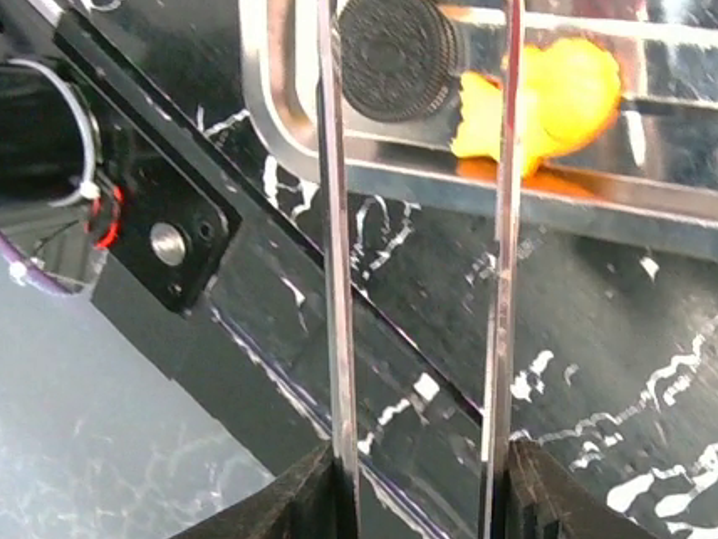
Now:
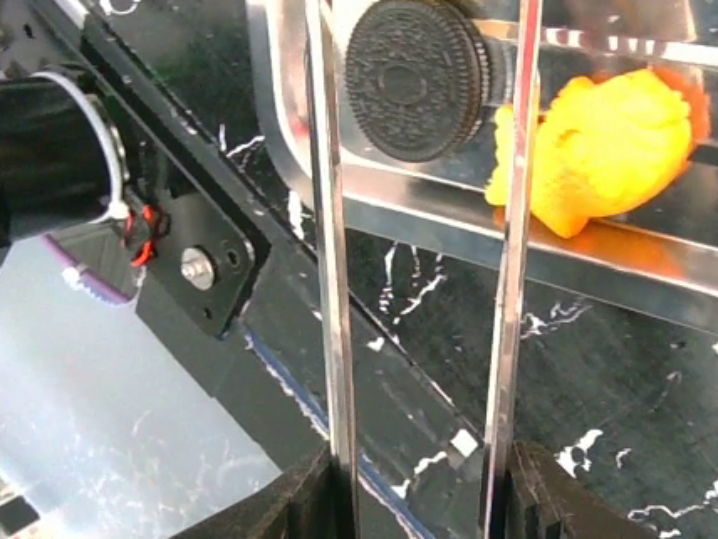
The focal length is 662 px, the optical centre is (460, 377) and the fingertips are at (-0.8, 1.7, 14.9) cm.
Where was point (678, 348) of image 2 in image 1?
[613, 268]
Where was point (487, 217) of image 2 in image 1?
[452, 169]
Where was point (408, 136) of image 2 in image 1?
[387, 100]
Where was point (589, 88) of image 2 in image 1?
[538, 54]
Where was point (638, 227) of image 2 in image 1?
[580, 166]
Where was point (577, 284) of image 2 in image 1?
[534, 217]
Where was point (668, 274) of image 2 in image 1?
[607, 201]
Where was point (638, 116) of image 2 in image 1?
[579, 71]
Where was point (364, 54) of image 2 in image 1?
[351, 32]
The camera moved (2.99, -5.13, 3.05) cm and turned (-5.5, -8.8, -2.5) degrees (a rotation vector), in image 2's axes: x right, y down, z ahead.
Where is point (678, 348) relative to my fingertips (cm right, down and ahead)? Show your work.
Same point in image 1: (613, 268)
Lens distortion: small
Corrected for the turn = (613, 268) rotated by (5.5, 8.8, 2.5) degrees = (736, 204)
Parallax in y = 204 - 348 = -144 px
Pixels from centre = 204 - 377 = -173 px
Depth = (focal length × move down - pixels from centre × move ahead) / parallax = (662 × (-5.13) - (-173) × 3.05) / (-144) = (-3396.06 - (-527.65)) / (-144) = -2868.41 / (-144) = 19.9 cm
Right of the camera = (x - centre x) × depth / focal length = (678 - 460) × 19.9 / 662 = 6.6 cm
Down from the camera = (y - centre y) × depth / focal length = (348 - 377) × 19.9 / 662 = -0.9 cm
From the fingertips = (right, down, depth) - fingertips = (6.6, -0.9, 19.9) - (-0.8, 1.7, 14.9) = (7.4, -2.6, 5.0) cm
Between the fingers? no
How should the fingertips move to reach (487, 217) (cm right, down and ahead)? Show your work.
Same point in image 1: (452, 169)
Lens distortion: small
Corrected for the turn = (452, 169) rotated by (5.5, 8.8, 2.5) degrees = (567, 96)
Parallax in y = 96 - 217 = -121 px
Pixels from centre = 96 - 377 = -281 px
Depth = (focal length × move down - pixels from centre × move ahead) / parallax = (662 × (-5.13) - (-281) × 3.05) / (-121) = (-3396.06 - (-857.05)) / (-121) = -2539.01 / (-121) = 21.0 cm
Right of the camera = (x - centre x) × depth / focal length = (487 - 460) × 21.0 / 662 = 0.9 cm
Down from the camera = (y - centre y) × depth / focal length = (217 - 377) × 21.0 / 662 = -5.1 cm
From the fingertips = (right, down, depth) - fingertips = (0.9, -5.1, 21.0) - (-0.8, 1.7, 14.9) = (1.7, -6.8, 6.1) cm
Between the fingers? no
